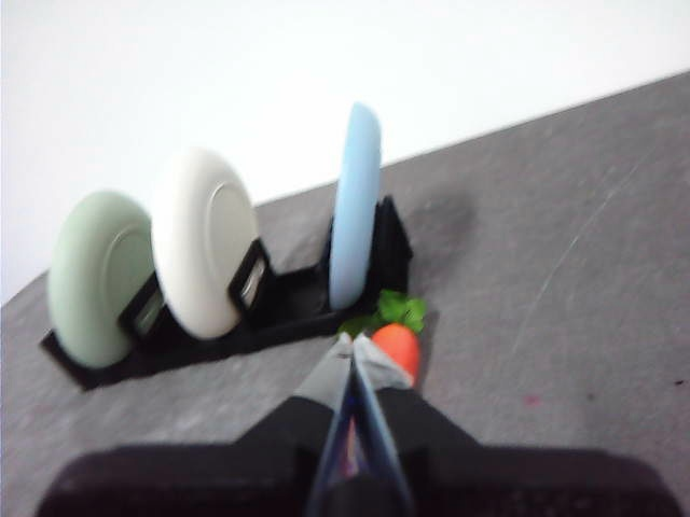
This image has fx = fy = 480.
(1) How far should I advance the hand so its fingertips are level with the carrot in inches? Roughly is fine. Format: JSON
Solution: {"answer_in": 9}
(2) How should I move, left or right, to get my gripper in line with the carrot? Format: JSON
Solution: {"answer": "right"}
